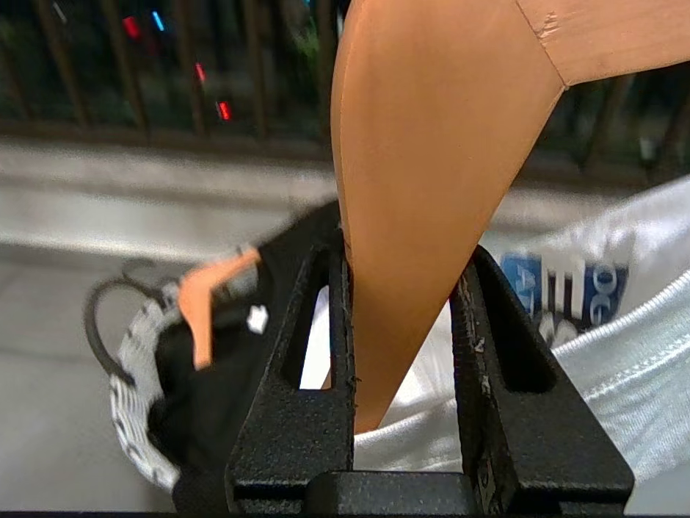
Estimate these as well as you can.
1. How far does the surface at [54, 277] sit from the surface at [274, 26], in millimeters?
~774 millimeters
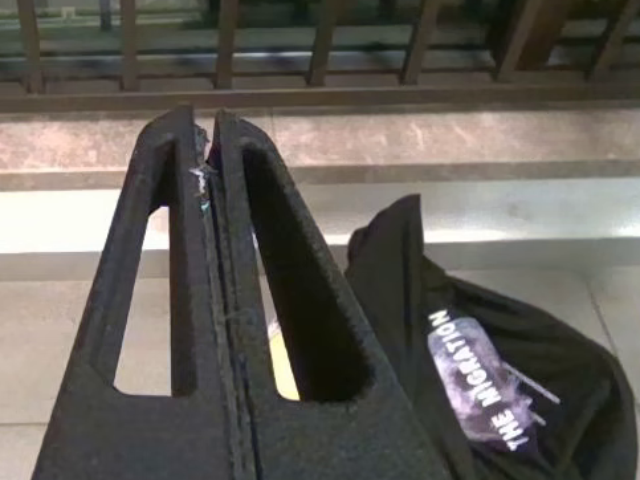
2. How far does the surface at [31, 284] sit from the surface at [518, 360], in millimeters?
~723 millimeters
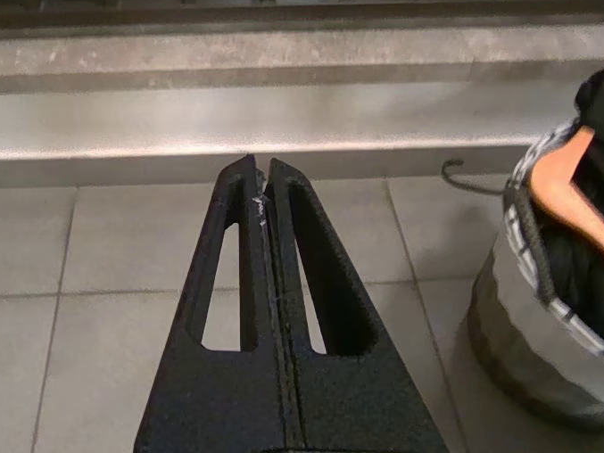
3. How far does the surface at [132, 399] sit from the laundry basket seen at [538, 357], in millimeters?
~531 millimeters
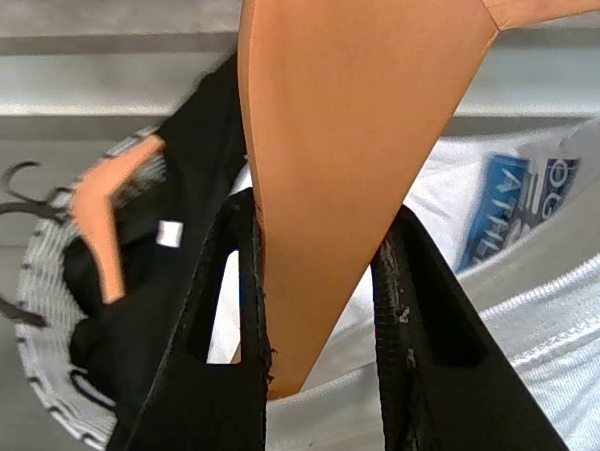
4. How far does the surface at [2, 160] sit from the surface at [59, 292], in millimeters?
~583 millimeters
